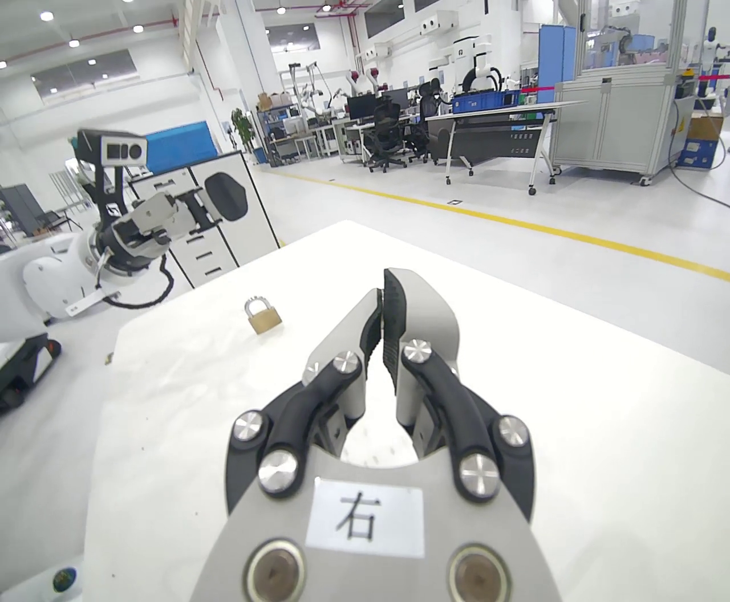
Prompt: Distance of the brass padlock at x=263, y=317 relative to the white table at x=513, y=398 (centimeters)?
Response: about 36.5 cm

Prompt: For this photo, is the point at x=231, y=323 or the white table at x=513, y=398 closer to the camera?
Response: the white table at x=513, y=398

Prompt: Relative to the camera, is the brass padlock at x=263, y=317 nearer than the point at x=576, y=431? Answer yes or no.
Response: no

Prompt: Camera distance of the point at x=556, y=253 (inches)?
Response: about 66.9 in

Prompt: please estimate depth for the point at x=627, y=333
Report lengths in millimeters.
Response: about 301 mm

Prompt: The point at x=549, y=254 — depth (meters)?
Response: about 1.709 m

